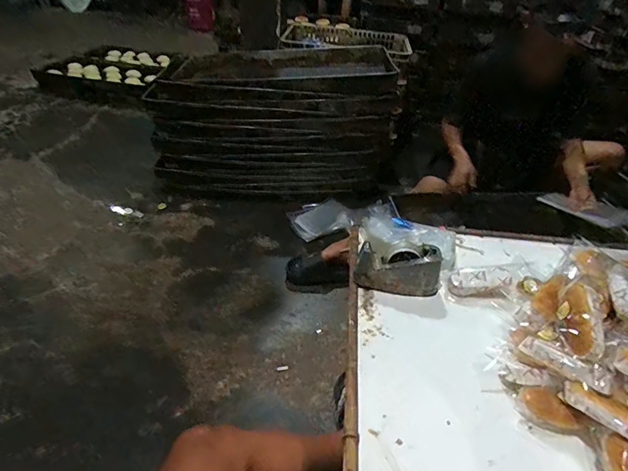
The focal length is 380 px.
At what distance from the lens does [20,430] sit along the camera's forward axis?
979 mm

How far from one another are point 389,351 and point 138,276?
44.37 inches

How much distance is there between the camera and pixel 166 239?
65.75 inches

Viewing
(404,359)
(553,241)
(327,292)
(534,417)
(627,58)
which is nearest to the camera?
(534,417)

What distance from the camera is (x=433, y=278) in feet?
3.069

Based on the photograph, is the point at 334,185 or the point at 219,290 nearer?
the point at 219,290

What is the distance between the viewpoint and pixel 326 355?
43.93 inches

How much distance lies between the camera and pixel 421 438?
699 millimetres

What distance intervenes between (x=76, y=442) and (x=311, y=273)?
0.816m

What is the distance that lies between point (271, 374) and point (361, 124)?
1.062 m

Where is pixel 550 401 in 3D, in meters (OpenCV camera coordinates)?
(0.435, 0.306, 0.704)

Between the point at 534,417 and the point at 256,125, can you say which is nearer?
the point at 534,417

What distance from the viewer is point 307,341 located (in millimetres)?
1173

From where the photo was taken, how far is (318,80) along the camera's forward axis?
1418mm

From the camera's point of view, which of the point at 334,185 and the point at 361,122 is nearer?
the point at 361,122

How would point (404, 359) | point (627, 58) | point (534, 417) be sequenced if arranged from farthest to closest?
point (627, 58) > point (404, 359) > point (534, 417)

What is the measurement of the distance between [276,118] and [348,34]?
0.846 m

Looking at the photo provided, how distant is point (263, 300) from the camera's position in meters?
1.387

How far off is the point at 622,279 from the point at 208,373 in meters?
1.061

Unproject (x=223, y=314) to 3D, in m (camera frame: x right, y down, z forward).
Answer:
(-0.324, 0.285, 1.375)

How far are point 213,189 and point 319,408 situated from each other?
1131 millimetres

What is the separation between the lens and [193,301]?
4.518 feet

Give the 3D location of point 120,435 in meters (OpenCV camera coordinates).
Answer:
(-0.507, 0.524, 1.006)
